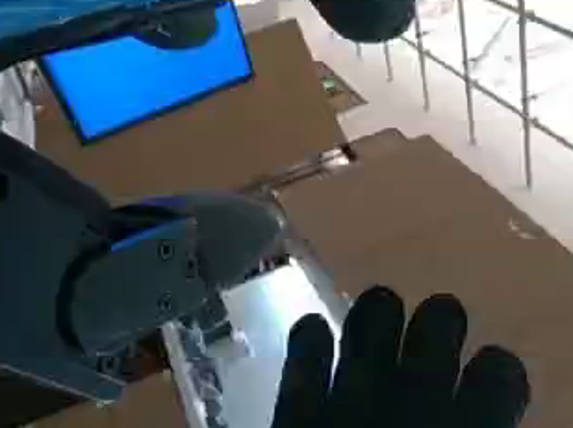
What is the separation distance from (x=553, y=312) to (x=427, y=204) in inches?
36.28

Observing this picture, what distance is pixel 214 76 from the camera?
142.4 centimetres

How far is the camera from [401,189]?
3.750 meters

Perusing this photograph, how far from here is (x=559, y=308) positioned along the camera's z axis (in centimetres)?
287.4

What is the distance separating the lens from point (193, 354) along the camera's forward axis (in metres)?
3.213

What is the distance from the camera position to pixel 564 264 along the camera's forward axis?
308.8 cm

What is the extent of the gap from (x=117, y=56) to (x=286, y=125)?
2.007 metres

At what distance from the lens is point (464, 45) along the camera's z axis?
176.96 inches

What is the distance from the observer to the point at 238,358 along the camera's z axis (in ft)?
10.488

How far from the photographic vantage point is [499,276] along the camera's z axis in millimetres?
3081

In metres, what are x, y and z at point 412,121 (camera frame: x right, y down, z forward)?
(0.821, -0.608, 4.747)

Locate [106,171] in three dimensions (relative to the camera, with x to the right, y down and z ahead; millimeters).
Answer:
(-813, -195, 3269)

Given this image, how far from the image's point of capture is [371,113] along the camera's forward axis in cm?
489.2

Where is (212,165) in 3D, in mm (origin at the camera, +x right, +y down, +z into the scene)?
(-336, -221, 3289)
